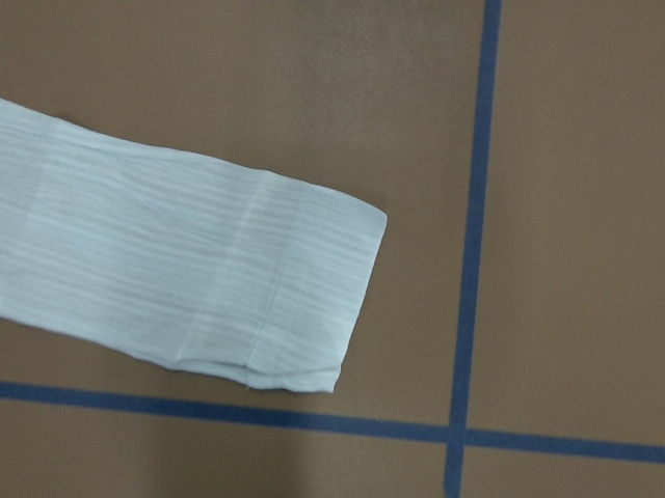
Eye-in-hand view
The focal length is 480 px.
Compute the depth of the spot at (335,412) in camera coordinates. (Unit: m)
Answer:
0.279
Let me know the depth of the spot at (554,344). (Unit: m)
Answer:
0.280
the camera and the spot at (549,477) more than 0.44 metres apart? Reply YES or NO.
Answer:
NO
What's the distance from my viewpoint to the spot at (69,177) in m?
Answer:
0.283
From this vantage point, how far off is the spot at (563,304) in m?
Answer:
0.280
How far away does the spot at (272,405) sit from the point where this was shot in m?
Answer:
0.280
